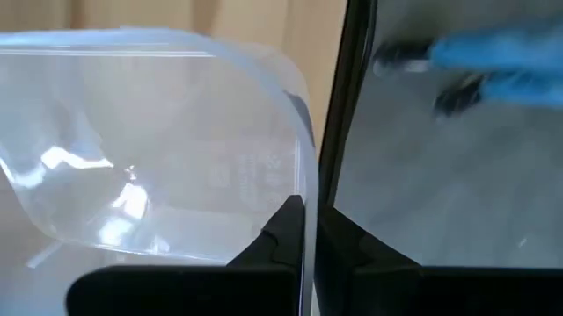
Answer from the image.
Question: Estimate how far from the lens pixel column 383, row 213 is. (in cm) Just the number.
Answer: 105.3

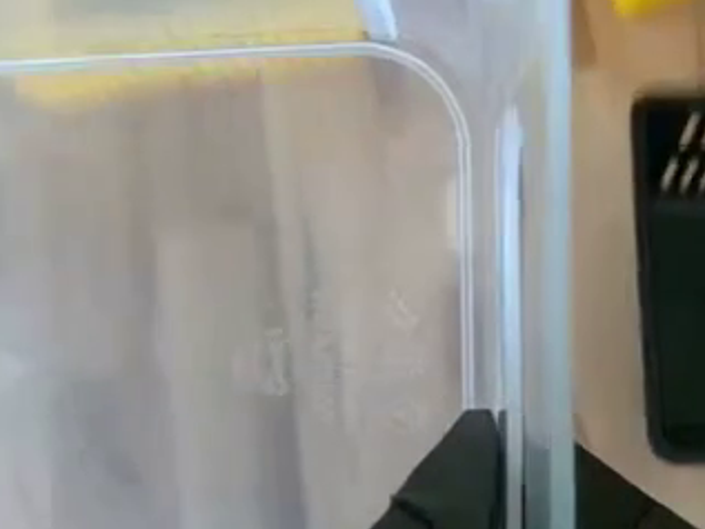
Question: Estimate how far from the lens pixel column 459, row 301 is. (in cm) Just the number.
Answer: 26.2

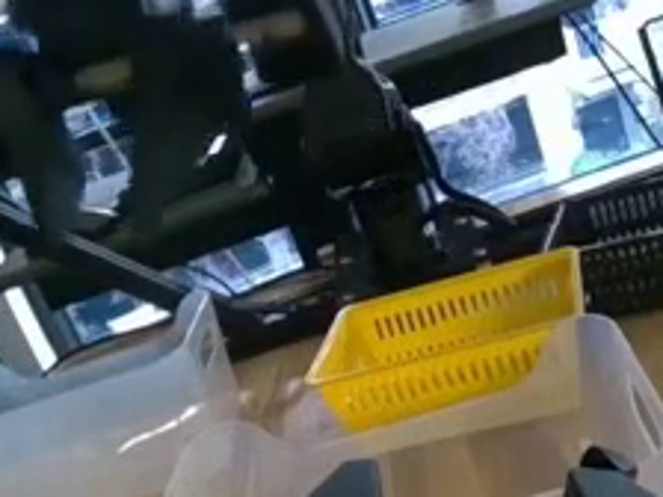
Question: Estimate how far from the lens pixel column 60, row 31 is. (in cm) Just the number.
Answer: 38.9

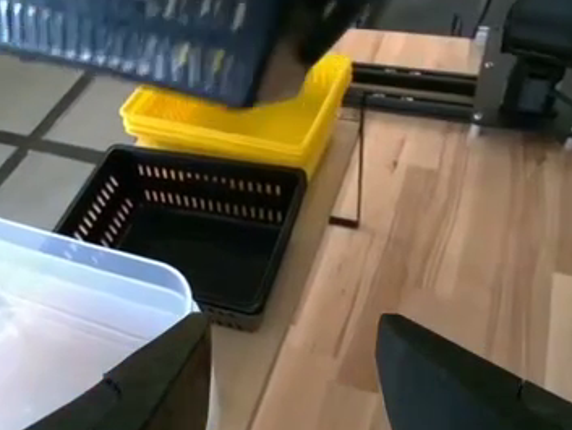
Question: Estimate how far from the lens pixel column 182, row 421 is. (in cm) Just the number.
Answer: 7.6

